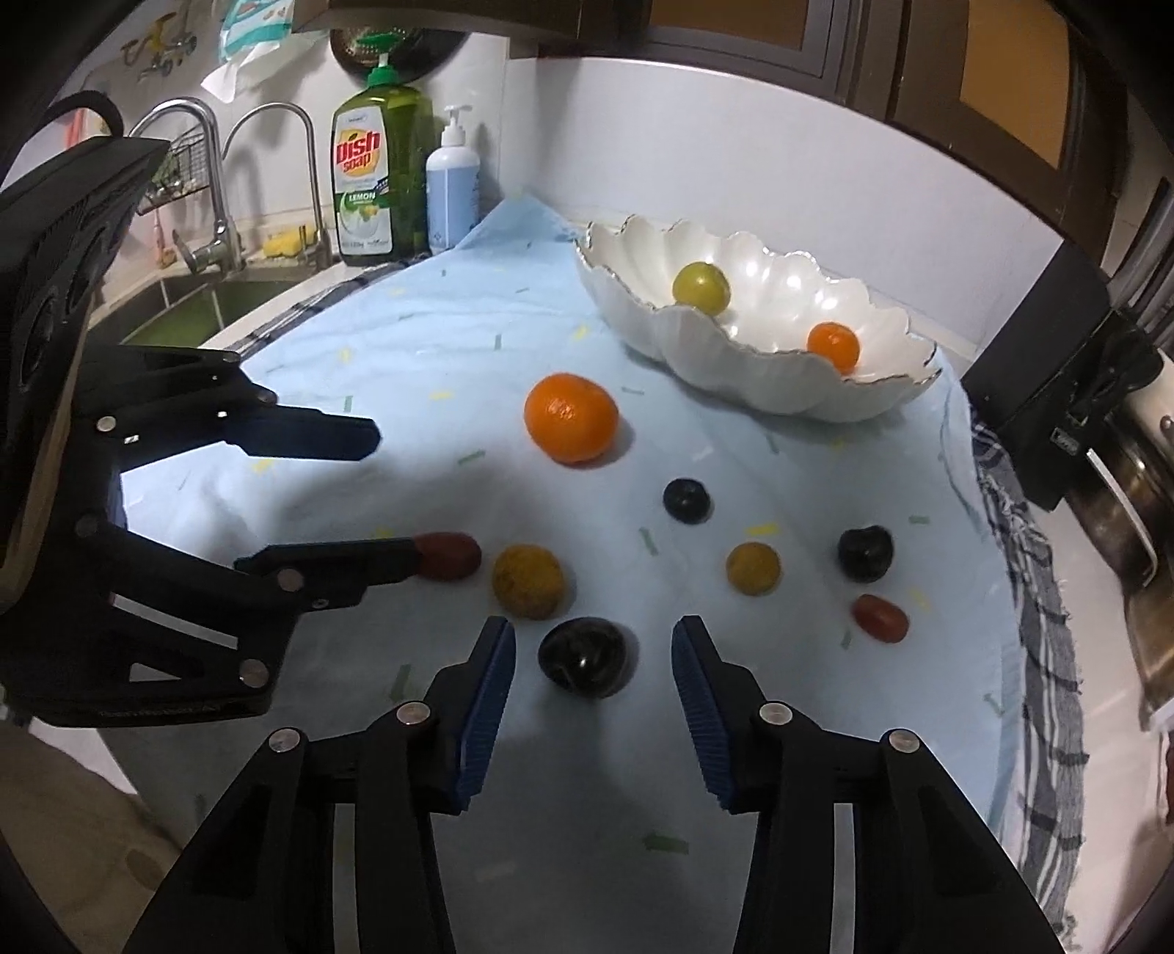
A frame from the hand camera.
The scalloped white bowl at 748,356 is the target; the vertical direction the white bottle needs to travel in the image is down.
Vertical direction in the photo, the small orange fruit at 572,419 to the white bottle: up.
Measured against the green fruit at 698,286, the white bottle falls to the left in the image.
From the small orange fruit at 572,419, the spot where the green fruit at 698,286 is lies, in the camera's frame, 9.1 cm right, 13.1 cm up and 11.5 cm forward.
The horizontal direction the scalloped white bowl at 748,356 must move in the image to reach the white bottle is left.
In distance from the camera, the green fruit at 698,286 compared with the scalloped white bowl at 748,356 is farther.
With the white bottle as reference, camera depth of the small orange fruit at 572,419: closer.
